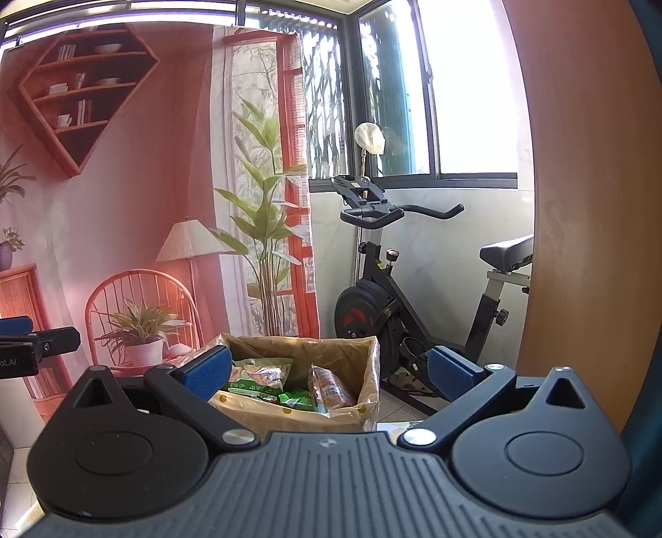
Q1. How far into the scene is the surface at x=139, y=268, counting from the camera? Measure in cm. A rough figure will do.
A1. approx. 85 cm

Q2. So how far is the surface at x=505, y=378 from the surface at x=139, y=268? Measure in cm. A rough figure will do.
A2. approx. 101 cm

Q3. From the camera, how far is the surface at x=171, y=392? Measure in cm. A rough figure will do.
A3. approx. 7 cm

Q4. Compute the norm of the vector from the surface at x=268, y=172 to the surface at x=171, y=392. Measure in cm. A rough figure will do.
A4. approx. 108 cm

